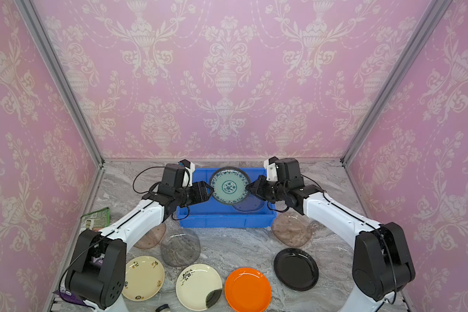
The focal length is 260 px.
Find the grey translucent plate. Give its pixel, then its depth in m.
(180, 247), 0.956 m
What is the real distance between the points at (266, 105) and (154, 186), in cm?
59.4
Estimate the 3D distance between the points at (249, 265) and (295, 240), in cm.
20.5
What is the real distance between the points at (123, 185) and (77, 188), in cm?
18.8
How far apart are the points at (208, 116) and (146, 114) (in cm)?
26.3
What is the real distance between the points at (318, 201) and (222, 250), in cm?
43.4
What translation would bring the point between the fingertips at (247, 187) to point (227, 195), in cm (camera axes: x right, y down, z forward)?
-7.1, 2.7, -0.5
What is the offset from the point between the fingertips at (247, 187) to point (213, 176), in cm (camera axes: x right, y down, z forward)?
-12.0, -4.0, 2.0
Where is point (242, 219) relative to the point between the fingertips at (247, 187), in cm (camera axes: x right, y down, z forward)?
-1.1, 12.0, 5.8
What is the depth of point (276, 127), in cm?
112.9
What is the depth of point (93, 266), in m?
0.494
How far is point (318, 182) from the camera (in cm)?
115.5
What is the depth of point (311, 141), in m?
1.196
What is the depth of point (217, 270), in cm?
89.6
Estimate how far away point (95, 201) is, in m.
1.111
